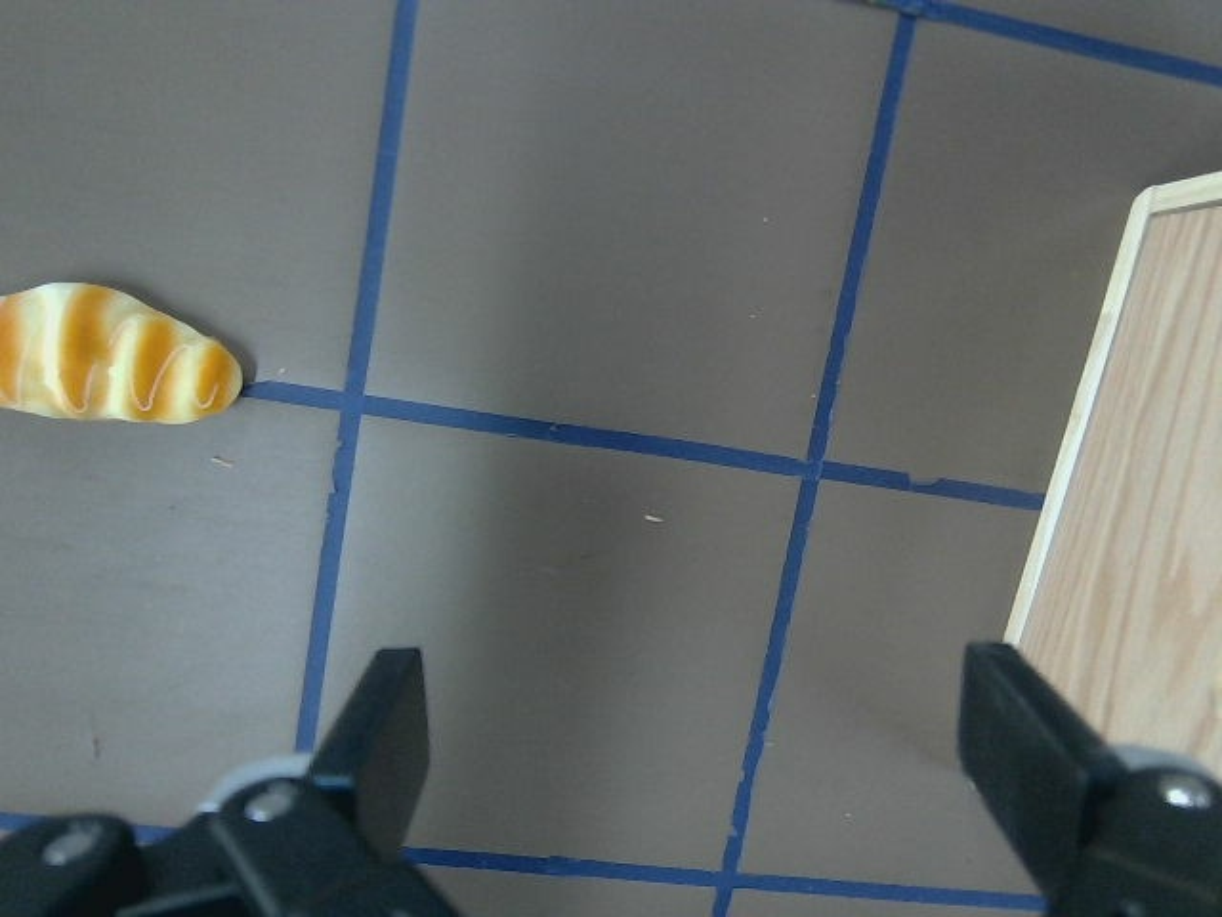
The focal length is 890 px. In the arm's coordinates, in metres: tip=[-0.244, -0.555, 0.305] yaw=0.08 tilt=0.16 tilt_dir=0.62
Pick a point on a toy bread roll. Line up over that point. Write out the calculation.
Toy bread roll: at (86, 352)
Where the gripper would land: (583, 458)
Error right in the picture: about -0.220 m
Error up in the picture: about 0.060 m
Picture right, in the arm's axes = (cos(yaw), sin(yaw)) = (cos(0.08), sin(0.08)) = (0.997, 0.080)
Picture up, in the arm's axes = (-sin(yaw), cos(yaw)) = (-0.080, 0.997)
Move = error right * picture right + error up * picture up = -0.220 * (0.997, 0.080) + 0.060 * (-0.080, 0.997) = (-0.224, 0.042) m
Target = tip + move = (-0.244, -0.555) + (-0.224, 0.042) = (-0.468, -0.513) m
Length of the move = sqrt((-0.224)^2 + 0.042^2) = 0.228 m
Lined up before the move (within 0.02 m)? 0.228 >= 0.02, so no
